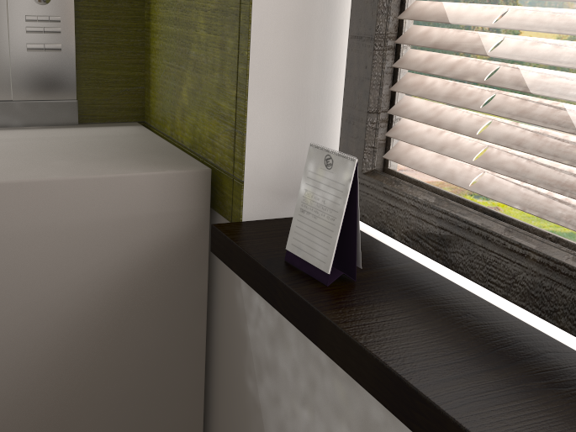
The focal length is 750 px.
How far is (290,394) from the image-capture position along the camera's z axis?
1126 millimetres

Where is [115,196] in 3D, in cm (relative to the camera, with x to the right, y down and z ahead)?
(-29, -3, 123)

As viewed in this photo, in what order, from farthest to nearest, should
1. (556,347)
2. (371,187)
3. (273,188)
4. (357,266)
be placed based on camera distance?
(273,188) → (371,187) → (357,266) → (556,347)

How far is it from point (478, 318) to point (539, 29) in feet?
1.14

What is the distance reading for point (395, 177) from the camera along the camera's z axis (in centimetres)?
114

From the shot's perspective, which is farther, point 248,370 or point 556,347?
point 248,370

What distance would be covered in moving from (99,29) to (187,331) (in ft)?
2.26

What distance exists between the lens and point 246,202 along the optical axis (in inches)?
48.5

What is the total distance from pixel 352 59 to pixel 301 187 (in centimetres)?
26

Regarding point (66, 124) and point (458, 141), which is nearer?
point (458, 141)

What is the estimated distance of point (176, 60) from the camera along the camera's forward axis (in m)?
1.46

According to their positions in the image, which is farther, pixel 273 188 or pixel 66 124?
pixel 66 124

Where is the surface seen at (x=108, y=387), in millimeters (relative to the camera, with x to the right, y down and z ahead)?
(-323, 308, 1319)

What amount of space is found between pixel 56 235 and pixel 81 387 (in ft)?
0.95

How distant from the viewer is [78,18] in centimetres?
156

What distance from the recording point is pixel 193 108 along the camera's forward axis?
1393mm

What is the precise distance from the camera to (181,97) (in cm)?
145

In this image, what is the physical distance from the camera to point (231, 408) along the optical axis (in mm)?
1350

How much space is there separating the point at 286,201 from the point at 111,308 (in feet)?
1.17

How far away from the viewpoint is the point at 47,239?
47.0 inches

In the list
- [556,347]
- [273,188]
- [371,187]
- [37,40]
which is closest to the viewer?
[556,347]

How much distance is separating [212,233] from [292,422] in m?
0.33

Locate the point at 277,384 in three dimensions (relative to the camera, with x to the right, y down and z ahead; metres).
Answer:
(-0.02, 0.26, 1.17)
